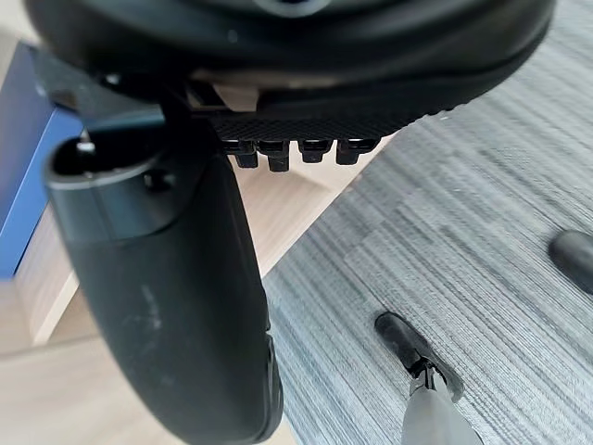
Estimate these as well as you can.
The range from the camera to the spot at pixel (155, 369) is 61 millimetres.
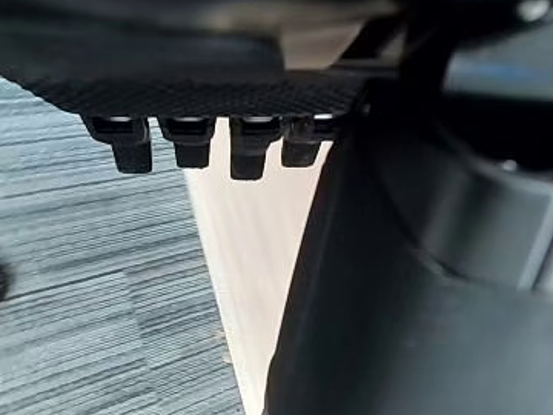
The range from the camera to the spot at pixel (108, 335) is 563 millimetres.
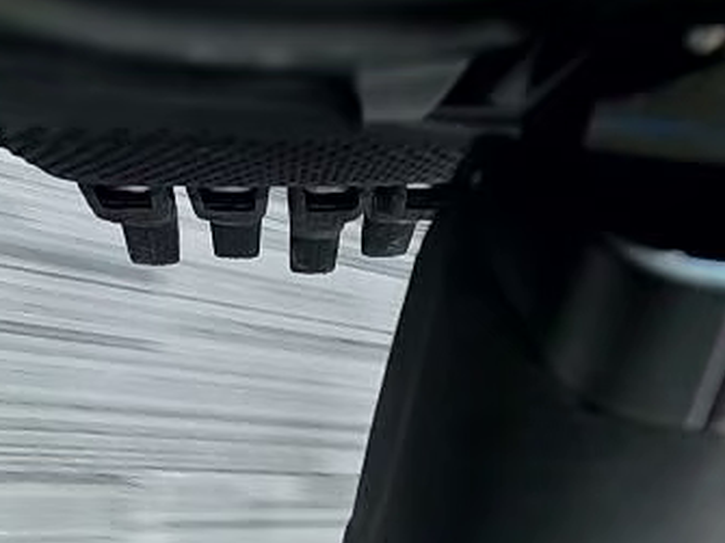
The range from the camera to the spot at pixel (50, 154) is 75 millimetres.
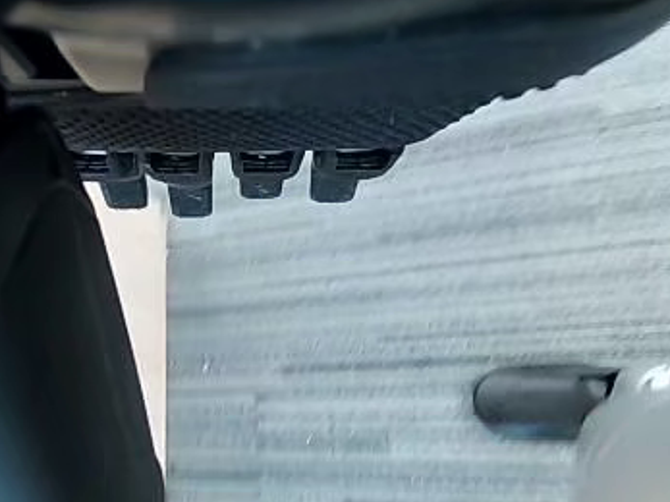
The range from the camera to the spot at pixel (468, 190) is 636 millimetres.
